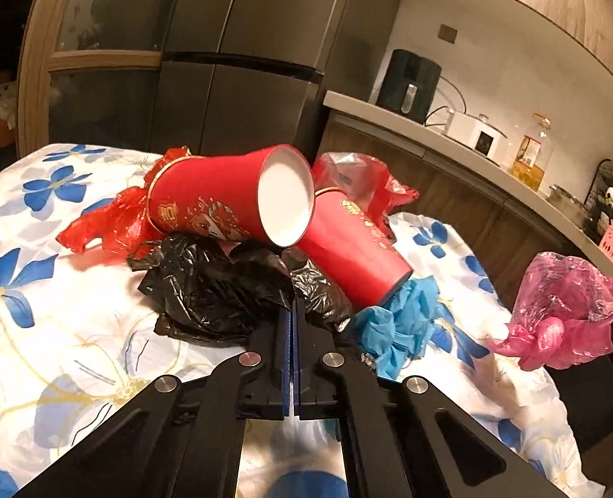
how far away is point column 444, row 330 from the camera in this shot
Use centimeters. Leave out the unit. 20.6
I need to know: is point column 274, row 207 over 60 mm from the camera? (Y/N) Y
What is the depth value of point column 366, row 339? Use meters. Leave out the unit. 0.141
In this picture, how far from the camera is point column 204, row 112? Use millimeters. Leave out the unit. 791
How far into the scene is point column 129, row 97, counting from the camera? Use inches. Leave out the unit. 32.3
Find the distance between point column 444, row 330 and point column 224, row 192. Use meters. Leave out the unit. 0.207
